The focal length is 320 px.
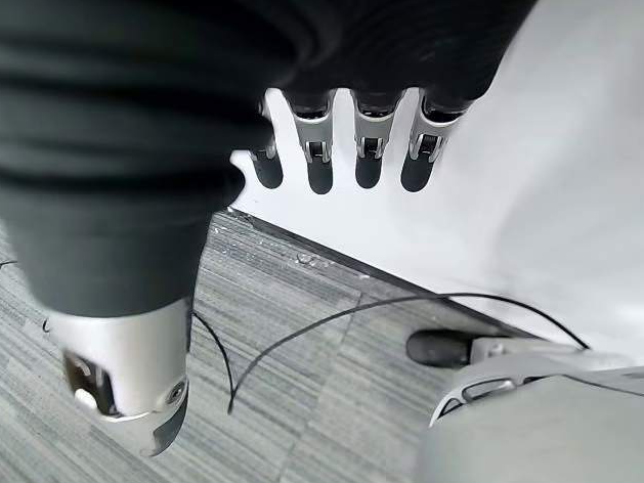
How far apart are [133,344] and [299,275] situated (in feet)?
1.977

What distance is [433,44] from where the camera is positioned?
0.231ft

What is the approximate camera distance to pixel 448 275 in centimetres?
51.9

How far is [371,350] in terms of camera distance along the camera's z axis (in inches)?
23.94

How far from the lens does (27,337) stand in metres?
0.816

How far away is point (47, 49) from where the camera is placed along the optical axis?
4.0cm

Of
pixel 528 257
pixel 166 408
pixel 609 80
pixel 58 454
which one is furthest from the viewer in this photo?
pixel 58 454

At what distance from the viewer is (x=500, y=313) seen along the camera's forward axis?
54.8 centimetres

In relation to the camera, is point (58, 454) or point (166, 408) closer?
point (166, 408)

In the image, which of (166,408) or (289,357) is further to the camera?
(289,357)

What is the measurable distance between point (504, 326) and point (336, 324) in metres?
0.292

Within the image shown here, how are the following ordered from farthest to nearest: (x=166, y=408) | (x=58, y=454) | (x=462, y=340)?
(x=58, y=454) → (x=462, y=340) → (x=166, y=408)

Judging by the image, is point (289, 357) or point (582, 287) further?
point (289, 357)

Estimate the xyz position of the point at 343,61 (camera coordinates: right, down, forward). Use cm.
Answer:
(0.4, -3.6, 6.7)

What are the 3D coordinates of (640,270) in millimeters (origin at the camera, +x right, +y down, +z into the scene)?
(300, 28, 316)

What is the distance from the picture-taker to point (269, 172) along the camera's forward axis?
0.186 metres

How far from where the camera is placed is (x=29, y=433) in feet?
2.473

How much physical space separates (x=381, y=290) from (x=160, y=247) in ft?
1.943

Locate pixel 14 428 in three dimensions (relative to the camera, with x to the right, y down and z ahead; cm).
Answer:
(-80.3, 48.9, 76.7)

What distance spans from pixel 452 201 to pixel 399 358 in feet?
1.163

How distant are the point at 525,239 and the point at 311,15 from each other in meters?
0.372

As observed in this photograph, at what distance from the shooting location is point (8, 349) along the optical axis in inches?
32.39
